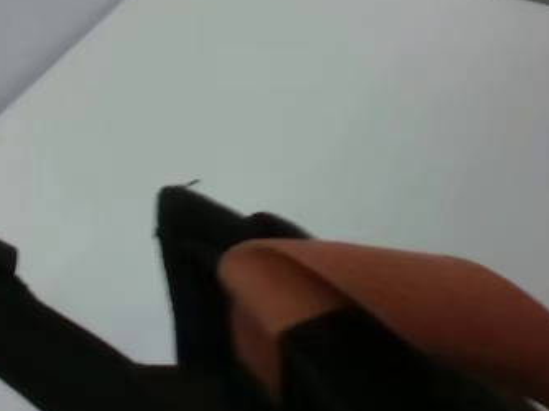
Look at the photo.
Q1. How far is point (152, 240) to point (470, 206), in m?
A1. Around 0.189 m.

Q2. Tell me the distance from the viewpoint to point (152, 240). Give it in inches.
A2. Around 22.8 in.

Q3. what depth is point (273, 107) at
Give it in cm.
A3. Around 61.0 cm.

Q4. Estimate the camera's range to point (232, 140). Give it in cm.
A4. Around 60.8 cm.

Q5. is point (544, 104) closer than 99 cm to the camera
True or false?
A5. True.

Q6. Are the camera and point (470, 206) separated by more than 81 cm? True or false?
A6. False.

